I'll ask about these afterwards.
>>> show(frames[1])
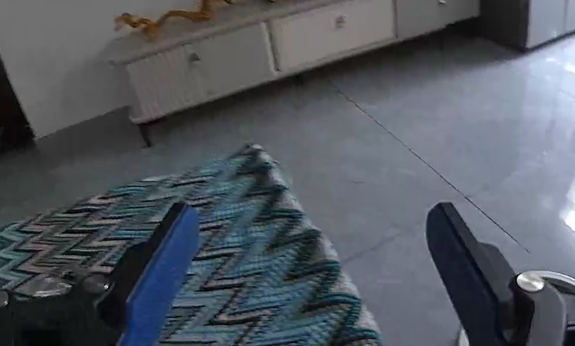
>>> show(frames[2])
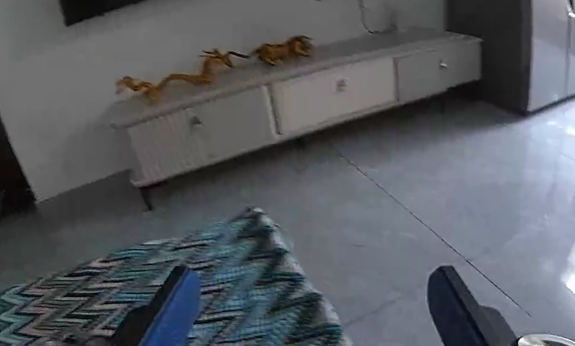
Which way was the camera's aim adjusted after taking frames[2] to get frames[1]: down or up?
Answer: down
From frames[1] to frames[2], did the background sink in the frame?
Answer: yes
